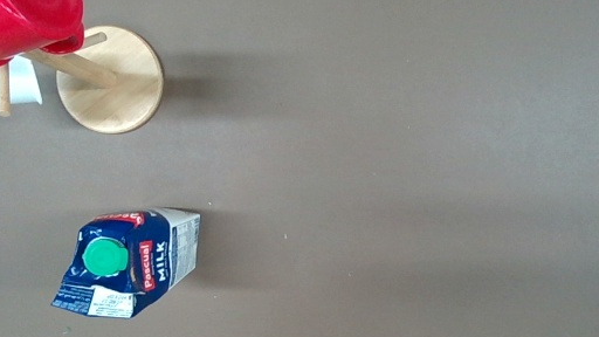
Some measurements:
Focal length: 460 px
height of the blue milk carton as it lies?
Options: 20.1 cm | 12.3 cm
20.1 cm
